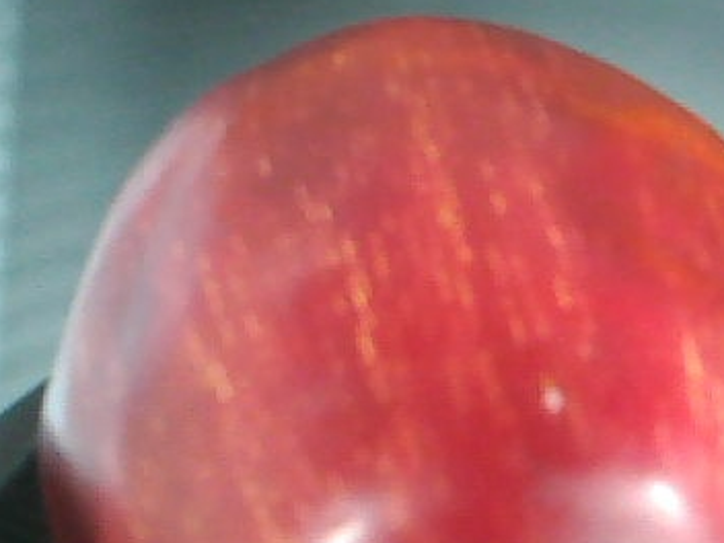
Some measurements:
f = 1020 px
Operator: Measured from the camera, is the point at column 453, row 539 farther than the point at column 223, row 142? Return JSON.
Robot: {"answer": false}
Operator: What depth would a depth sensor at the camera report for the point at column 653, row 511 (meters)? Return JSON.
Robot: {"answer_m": 0.074}
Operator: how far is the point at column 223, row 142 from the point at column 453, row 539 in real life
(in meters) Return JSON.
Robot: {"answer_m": 0.042}
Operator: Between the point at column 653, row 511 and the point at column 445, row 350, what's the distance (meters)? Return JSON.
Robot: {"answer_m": 0.019}
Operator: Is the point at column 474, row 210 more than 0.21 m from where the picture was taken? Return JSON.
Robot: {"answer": false}
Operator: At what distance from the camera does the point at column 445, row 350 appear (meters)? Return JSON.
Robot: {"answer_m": 0.078}
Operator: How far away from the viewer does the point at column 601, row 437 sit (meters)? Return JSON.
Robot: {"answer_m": 0.075}
